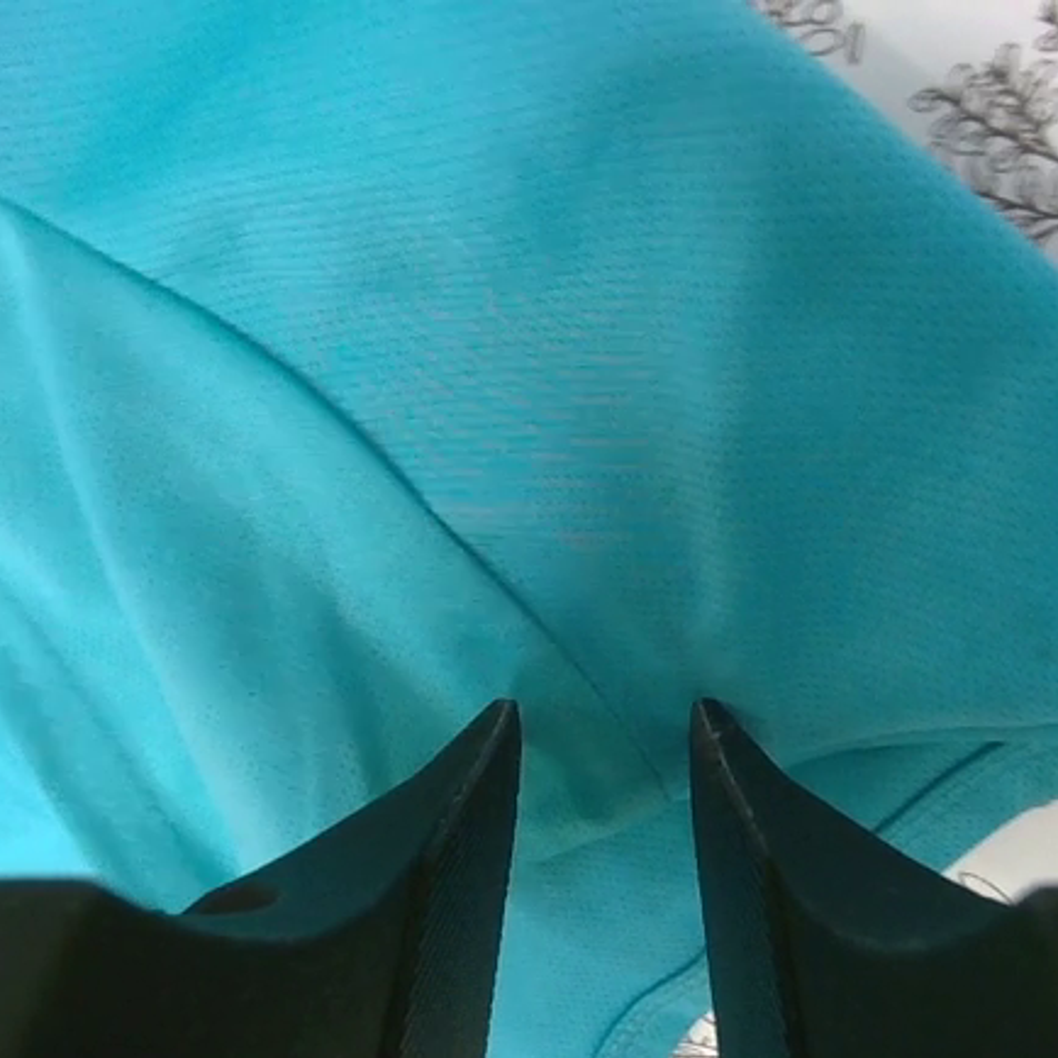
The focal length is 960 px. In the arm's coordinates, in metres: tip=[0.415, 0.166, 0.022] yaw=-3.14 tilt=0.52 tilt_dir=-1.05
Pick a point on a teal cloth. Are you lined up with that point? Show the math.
Teal cloth: at (330, 376)
Where the gripper would land: (603, 714)
Offset right in the image ~ -0.039 m
Offset up in the image ~ 0.051 m
Image right, in the arm's axes = (cos(yaw), sin(yaw)) = (cos(-3.14), sin(-3.14)) = (-1.000, -0.002)
Image up, in the arm's axes = (-sin(yaw), cos(yaw)) = (0.002, -1.000)
Move = offset right * image right + offset up * image up = -0.039 * (-1.000, -0.002) + 0.051 * (0.002, -1.000) = (0.039, -0.051) m
Goal = tip + move = (0.415, 0.166) + (0.039, -0.051) = (0.454, 0.115) m
Distance to move = sqrt(0.039**2 + (-0.051)**2) = 0.064 m
Lined up (within 0.02 m)? 0.064 >= 0.02, so no
